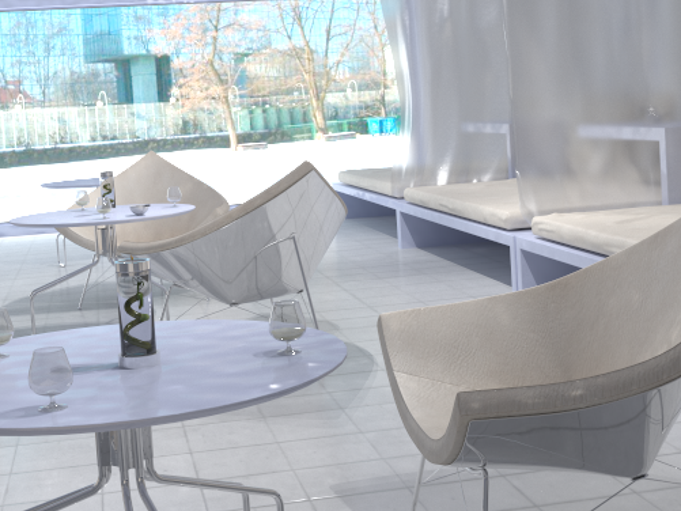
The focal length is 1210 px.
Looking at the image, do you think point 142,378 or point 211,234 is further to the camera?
point 211,234

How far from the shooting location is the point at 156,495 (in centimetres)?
313

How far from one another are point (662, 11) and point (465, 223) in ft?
4.88

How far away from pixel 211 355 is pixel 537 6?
373 centimetres

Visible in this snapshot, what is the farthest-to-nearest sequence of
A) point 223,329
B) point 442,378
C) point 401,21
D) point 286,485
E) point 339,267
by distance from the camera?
point 401,21 > point 339,267 > point 286,485 > point 442,378 > point 223,329

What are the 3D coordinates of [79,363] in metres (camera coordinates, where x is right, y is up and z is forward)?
(-0.47, -0.19, 2.20)

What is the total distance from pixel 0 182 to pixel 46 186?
161 inches

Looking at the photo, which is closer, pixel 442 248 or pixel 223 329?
pixel 223 329

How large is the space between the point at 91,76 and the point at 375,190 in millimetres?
4420

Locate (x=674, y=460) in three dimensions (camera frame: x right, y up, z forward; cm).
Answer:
(86, -53, 315)

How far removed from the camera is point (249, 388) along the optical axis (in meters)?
1.93

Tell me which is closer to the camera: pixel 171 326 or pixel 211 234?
pixel 171 326

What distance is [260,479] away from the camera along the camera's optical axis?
3.21 metres

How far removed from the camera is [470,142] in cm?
782

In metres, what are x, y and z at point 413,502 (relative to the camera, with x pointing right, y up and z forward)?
(0.17, -0.57, 2.84)

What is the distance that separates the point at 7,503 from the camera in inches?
124

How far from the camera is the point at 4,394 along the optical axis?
1.99 m

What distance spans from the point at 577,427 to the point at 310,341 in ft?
1.66

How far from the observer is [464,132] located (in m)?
7.77

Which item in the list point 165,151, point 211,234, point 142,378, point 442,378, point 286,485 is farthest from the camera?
point 165,151

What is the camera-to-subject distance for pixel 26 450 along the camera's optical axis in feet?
11.9

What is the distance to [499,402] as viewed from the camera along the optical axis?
2.06m

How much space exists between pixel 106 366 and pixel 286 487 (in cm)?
109
